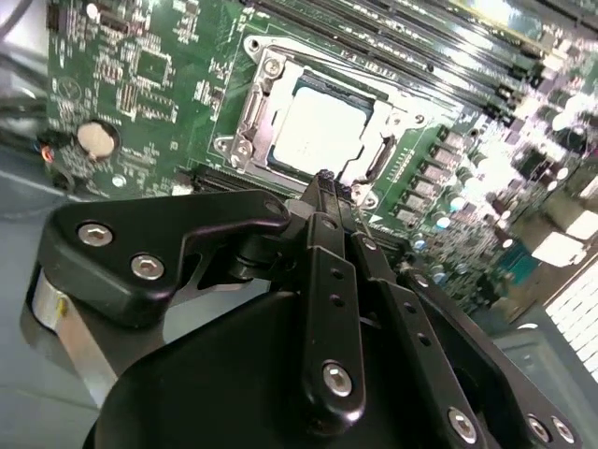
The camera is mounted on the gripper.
The image puts the spot at x=538, y=105 at a depth of 176 mm.
From the lens, the spot at x=41, y=348 is about 79 mm away.
The estimated depth of the spot at x=515, y=60 from the camera is 179 mm.
From the lens, the spot at x=546, y=241 is about 204 mm away.
In camera coordinates, the spot at x=43, y=144 has a depth of 196 mm.
